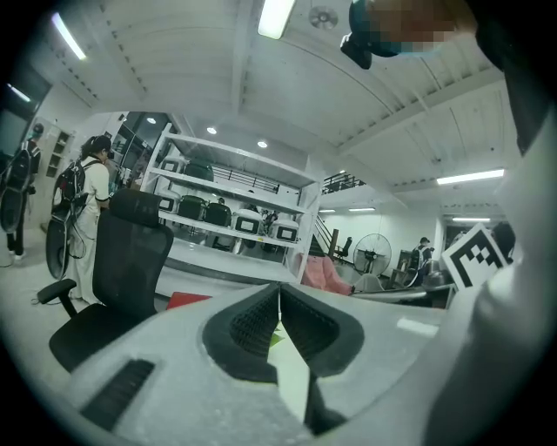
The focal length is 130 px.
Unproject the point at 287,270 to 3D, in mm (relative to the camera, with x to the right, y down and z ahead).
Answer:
(122, 721, 1799)

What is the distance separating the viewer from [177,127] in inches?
178.56

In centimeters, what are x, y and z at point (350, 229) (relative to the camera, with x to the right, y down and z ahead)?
(315.5, 42.6, 539.9)

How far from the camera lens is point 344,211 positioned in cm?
594.0

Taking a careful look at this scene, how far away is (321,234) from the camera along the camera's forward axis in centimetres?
561.3

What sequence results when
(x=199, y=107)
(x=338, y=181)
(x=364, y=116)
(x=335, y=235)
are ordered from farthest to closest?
(x=338, y=181) → (x=335, y=235) → (x=199, y=107) → (x=364, y=116)

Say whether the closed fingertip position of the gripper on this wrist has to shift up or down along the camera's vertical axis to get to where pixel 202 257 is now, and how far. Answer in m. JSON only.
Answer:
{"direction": "down", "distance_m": 0.386}

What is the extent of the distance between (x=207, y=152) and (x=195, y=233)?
3706mm

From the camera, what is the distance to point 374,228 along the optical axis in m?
4.339

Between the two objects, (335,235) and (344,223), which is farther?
(344,223)

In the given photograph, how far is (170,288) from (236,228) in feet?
3.759

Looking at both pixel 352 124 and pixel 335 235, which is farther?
pixel 335 235

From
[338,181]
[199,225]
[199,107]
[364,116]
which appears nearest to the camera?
[199,225]

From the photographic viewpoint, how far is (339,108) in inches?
56.01

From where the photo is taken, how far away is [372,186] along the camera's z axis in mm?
2809

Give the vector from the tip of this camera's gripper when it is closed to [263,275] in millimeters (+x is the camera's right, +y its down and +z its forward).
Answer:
(-187, 580, 1306)

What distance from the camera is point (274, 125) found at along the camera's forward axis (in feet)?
6.565

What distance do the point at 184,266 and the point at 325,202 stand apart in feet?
18.129

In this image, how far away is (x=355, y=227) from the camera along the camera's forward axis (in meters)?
5.179

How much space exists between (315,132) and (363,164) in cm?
134.3

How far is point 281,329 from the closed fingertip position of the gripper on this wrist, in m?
0.543

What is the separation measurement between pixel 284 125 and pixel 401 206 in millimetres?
4520

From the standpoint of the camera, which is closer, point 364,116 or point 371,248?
point 364,116

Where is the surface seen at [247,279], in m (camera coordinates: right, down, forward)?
(-0.507, 0.958, 1.984)

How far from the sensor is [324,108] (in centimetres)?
151.0

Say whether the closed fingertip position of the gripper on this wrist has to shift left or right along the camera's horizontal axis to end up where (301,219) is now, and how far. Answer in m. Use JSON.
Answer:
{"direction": "right", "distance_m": 0.326}

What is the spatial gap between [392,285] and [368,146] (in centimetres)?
402.4
